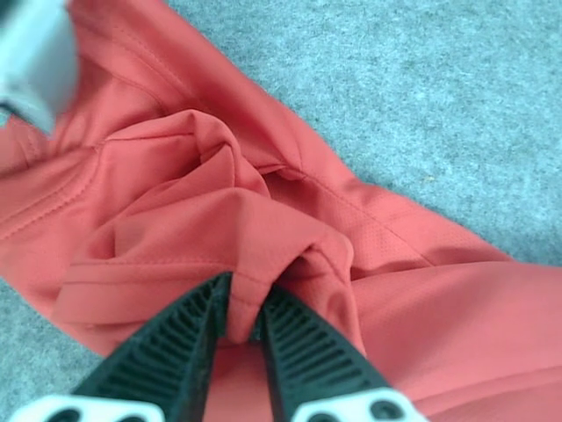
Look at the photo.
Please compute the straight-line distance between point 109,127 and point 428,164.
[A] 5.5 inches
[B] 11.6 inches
A
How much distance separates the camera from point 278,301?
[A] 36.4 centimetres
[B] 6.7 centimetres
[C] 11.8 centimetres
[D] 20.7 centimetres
C
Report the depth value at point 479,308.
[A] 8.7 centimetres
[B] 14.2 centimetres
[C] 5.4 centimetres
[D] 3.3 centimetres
B
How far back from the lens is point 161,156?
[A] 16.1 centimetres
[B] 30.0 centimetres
A
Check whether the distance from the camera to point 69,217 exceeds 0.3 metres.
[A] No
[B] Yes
A
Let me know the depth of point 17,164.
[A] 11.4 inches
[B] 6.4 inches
B
